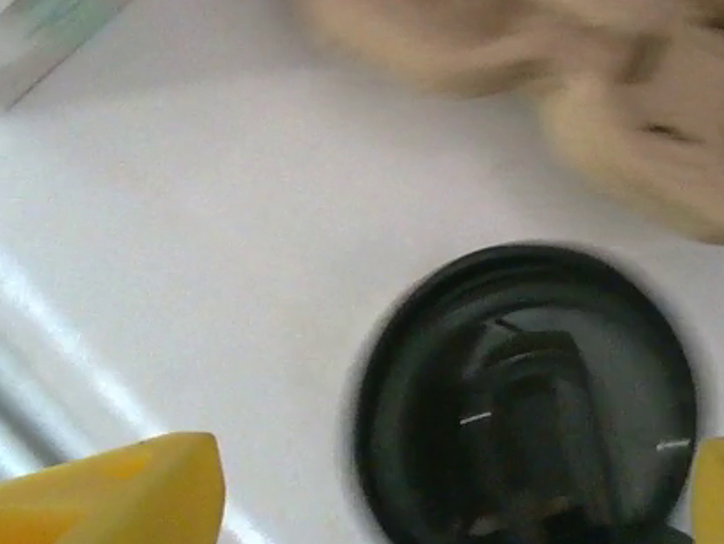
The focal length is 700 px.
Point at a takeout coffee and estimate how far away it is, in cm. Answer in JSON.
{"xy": [526, 420], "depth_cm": 15.8}
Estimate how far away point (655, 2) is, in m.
0.214
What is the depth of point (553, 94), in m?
0.229
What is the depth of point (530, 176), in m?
0.287
